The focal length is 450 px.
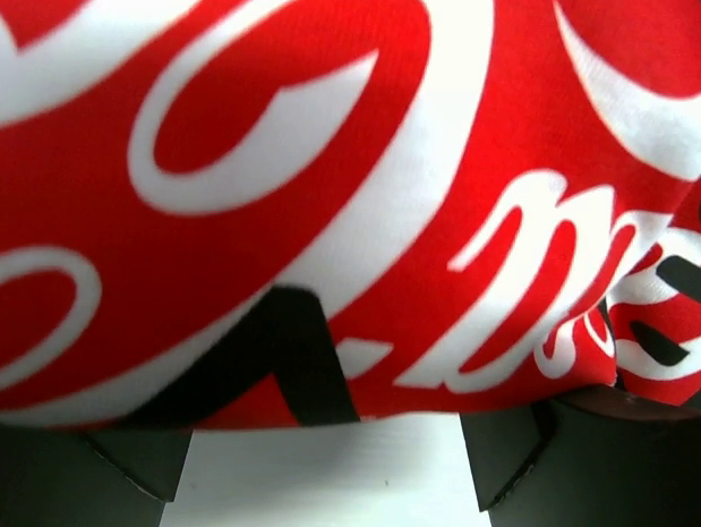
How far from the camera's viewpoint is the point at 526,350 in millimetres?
71

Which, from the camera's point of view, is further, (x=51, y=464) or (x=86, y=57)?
(x=51, y=464)

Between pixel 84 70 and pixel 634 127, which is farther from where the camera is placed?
pixel 634 127

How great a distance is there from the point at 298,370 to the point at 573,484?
0.149ft

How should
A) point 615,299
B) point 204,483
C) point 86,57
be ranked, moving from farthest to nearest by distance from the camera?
point 204,483, point 615,299, point 86,57

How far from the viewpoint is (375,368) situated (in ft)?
0.21

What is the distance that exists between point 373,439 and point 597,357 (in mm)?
115

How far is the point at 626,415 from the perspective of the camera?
60 millimetres

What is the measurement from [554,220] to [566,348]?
0.077ft

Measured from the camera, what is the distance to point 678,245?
0.10 m

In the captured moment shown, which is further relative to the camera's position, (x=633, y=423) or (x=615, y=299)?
(x=615, y=299)

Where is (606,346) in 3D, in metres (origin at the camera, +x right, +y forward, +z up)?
(0.049, 0.084, -0.016)

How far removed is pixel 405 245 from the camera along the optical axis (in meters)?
0.06

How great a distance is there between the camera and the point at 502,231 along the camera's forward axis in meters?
0.06

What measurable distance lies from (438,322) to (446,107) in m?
0.03

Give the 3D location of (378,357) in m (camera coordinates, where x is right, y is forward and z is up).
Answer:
(0.004, 0.063, -0.013)

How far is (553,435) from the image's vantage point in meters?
0.07

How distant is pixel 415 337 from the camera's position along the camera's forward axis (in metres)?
0.06

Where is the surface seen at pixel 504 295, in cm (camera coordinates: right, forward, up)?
(2.2, 6.5, -0.5)

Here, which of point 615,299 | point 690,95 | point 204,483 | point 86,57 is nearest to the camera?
point 86,57

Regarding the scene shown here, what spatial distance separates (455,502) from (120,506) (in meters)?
0.15

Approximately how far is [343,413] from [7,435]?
47 millimetres

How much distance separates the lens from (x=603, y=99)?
0.06 meters
